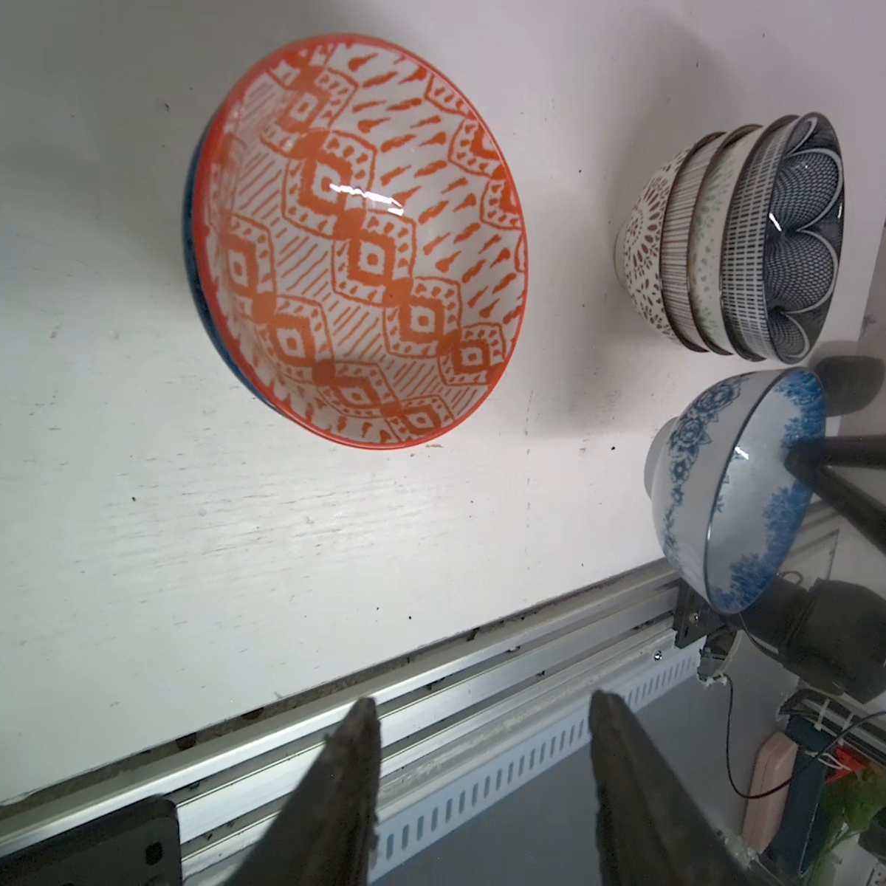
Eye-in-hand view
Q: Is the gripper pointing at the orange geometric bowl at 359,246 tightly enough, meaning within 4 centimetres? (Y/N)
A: N
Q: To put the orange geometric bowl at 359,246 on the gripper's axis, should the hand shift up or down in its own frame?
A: You'd move up.
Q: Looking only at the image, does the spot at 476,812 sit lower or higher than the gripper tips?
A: The spot at 476,812 is lower in the image.
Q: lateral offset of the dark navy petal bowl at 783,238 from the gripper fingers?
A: Looks like 17.4 centimetres to the right.
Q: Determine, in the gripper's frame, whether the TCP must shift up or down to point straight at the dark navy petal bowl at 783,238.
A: Shift up.
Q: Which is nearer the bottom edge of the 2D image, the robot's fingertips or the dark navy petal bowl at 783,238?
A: The robot's fingertips are closer to the bottom edge than the dark navy petal bowl at 783,238.
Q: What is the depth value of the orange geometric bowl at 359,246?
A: Close to 20.4 centimetres.
